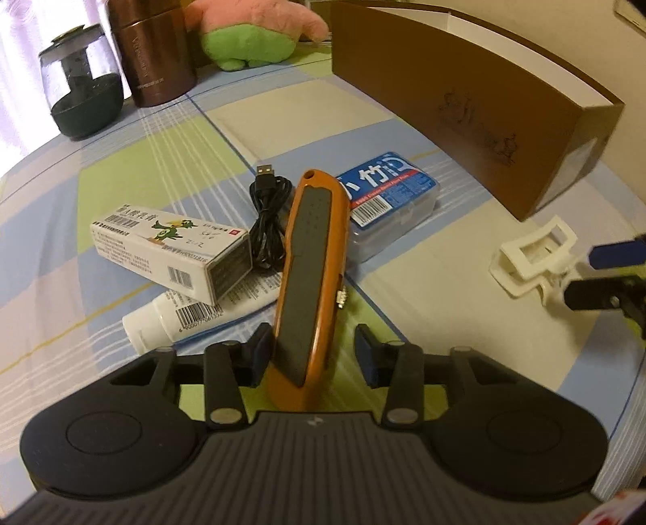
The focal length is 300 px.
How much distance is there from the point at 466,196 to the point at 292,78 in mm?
300

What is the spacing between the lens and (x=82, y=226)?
8.83 inches

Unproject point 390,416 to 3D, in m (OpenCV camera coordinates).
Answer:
(0.017, 0.037, 0.061)

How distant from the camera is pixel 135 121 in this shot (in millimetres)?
339

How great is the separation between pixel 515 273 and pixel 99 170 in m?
0.423

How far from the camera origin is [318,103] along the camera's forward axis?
332mm

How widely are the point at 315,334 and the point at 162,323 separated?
8.5cm

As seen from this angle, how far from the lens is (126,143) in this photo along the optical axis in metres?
0.304

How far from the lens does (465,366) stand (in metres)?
0.079

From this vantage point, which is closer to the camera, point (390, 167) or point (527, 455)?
point (527, 455)

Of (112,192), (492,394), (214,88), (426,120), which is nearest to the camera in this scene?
(492,394)

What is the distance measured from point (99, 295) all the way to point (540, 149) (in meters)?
0.350

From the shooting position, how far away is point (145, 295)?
18.6cm

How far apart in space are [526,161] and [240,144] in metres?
0.265

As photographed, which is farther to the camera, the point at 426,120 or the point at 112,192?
the point at 426,120

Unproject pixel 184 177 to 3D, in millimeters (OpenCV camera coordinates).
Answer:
(-123, -75, 259)

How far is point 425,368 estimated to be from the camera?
3.58 inches

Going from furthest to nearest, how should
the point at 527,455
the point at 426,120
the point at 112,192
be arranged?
the point at 426,120 > the point at 112,192 > the point at 527,455

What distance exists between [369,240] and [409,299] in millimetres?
45

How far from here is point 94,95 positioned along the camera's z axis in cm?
28.9

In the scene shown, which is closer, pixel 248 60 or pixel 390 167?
pixel 390 167

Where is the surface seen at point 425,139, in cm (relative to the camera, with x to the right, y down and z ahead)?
(11.7, -12.4, 28.7)

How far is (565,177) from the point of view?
19.8 cm
